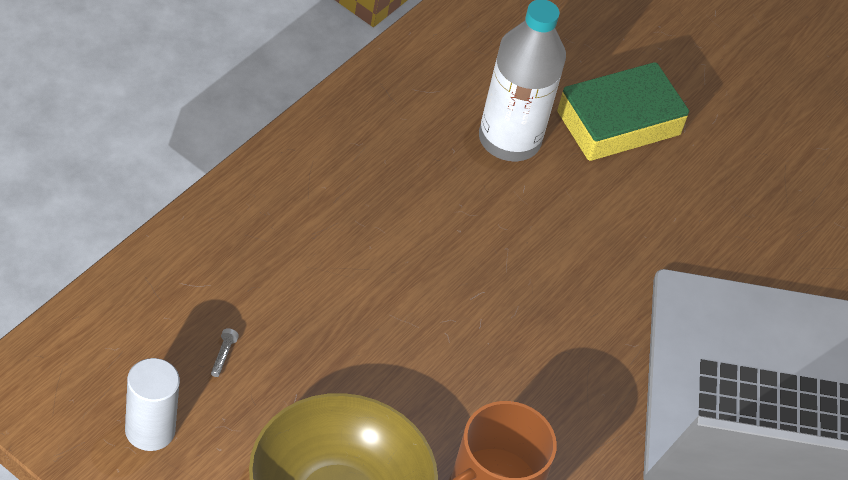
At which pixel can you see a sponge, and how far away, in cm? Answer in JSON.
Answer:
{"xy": [622, 111], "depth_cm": 211.9}

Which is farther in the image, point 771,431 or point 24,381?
point 24,381

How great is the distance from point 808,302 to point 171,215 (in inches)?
24.17

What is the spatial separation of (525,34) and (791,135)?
348 millimetres

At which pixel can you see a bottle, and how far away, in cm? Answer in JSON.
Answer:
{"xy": [523, 85], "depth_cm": 202.0}

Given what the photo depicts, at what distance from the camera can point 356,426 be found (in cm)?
187.1

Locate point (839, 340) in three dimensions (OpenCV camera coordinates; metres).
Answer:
(0.394, 0.095, 2.014)

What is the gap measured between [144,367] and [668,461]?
0.453m

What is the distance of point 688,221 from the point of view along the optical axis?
6.867 ft

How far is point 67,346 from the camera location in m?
1.905

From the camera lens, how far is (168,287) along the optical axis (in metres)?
1.959

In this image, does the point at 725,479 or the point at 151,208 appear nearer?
the point at 725,479

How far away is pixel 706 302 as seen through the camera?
202.0 cm

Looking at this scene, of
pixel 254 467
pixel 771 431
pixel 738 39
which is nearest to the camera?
pixel 771 431

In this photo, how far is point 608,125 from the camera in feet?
6.906

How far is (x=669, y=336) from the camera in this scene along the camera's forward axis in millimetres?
1990

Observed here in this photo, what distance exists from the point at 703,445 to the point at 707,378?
0.229m

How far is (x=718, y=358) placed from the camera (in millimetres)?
1982

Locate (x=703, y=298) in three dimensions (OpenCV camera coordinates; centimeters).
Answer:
(26.6, 5.6, 202.2)
